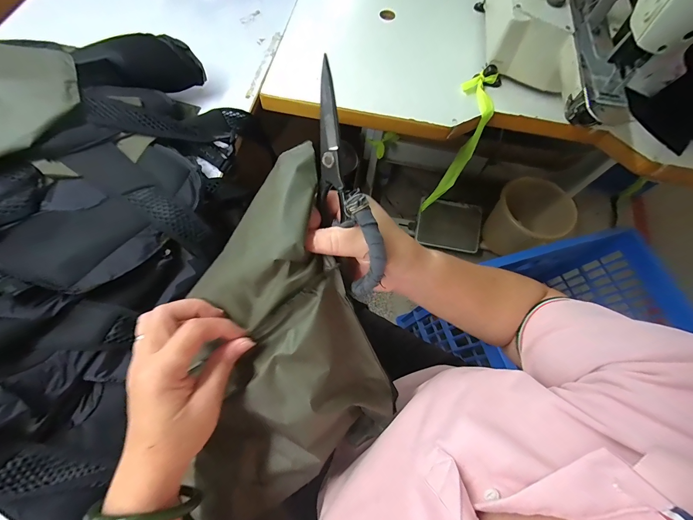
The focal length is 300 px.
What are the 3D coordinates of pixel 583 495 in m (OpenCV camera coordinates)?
(0.121, 0.120, 0.153)

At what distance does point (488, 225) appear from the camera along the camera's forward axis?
1218 millimetres

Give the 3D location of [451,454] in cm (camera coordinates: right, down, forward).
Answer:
(8.3, 15.3, 23.5)

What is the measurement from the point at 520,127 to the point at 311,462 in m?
0.71

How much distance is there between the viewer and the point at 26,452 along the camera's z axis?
357 millimetres

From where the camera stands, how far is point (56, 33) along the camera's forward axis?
64.1 cm

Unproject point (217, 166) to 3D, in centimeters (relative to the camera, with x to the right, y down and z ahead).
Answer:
(-23.8, -17.3, 54.9)

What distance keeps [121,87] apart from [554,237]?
1441 mm

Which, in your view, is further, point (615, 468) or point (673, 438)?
point (673, 438)

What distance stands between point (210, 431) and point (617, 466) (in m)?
0.25

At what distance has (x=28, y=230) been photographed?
0.40 metres

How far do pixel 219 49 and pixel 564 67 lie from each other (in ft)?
2.32

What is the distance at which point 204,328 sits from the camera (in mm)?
232

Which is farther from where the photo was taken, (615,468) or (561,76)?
(561,76)

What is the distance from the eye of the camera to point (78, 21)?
669 mm

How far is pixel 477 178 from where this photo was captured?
1.17 meters

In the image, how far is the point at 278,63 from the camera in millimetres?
659

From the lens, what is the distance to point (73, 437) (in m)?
0.38

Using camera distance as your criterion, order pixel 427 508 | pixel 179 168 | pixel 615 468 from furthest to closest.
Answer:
pixel 179 168, pixel 427 508, pixel 615 468

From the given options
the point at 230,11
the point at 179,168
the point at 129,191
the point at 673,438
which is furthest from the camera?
the point at 230,11

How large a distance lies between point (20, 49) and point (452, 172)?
0.82 meters

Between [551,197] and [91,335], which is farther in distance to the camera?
[551,197]

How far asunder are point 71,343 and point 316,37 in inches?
30.73
